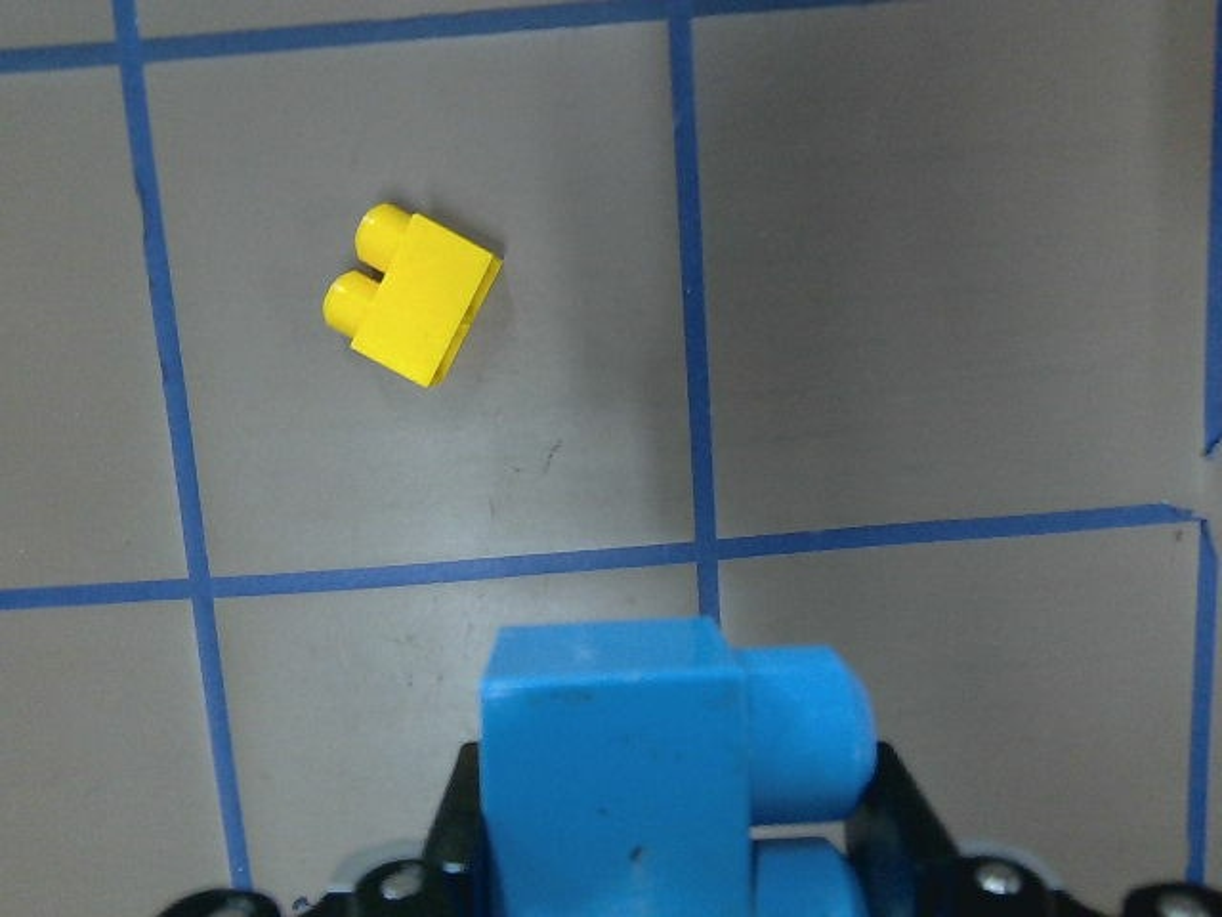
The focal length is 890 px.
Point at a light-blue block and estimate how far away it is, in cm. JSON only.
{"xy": [613, 749], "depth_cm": 12.2}
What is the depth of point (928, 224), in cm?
39.9
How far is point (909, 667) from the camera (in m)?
0.43
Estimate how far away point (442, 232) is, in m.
0.37
